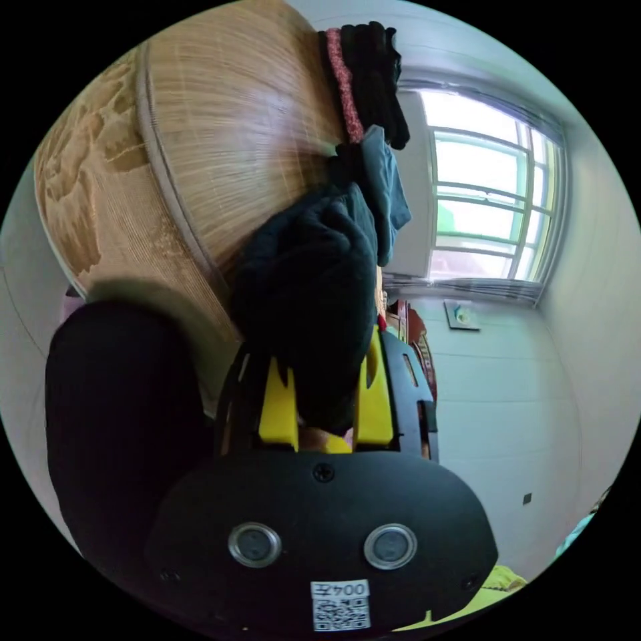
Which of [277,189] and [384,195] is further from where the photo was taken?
[384,195]

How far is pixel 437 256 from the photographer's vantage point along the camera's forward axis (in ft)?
7.93

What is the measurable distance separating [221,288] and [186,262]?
0.04 m

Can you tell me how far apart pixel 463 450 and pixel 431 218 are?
263.6 centimetres

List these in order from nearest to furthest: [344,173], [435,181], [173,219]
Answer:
1. [173,219]
2. [344,173]
3. [435,181]

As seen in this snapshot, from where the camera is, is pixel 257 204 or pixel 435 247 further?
pixel 435 247

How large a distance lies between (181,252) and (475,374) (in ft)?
8.18

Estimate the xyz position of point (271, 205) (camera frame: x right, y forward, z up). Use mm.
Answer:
(-63, 200, 148)

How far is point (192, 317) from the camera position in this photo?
134 mm

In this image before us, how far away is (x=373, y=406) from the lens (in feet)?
0.23

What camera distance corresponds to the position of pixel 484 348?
1.84 meters

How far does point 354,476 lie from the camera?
0.145 ft

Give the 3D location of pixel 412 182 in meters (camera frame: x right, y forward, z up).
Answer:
(1.081, 1.703, 1.707)

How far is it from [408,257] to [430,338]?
1194mm

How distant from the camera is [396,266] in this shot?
103.97 inches

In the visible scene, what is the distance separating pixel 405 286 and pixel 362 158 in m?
2.76

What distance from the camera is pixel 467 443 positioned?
4.009 feet

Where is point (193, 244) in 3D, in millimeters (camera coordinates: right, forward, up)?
(-98, 116, 62)

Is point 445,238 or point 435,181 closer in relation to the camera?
point 435,181

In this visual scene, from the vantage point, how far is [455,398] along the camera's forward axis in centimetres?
157.7

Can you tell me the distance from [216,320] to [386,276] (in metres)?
2.89

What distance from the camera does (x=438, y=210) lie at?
6.309 ft

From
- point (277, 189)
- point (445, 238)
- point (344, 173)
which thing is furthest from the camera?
point (445, 238)
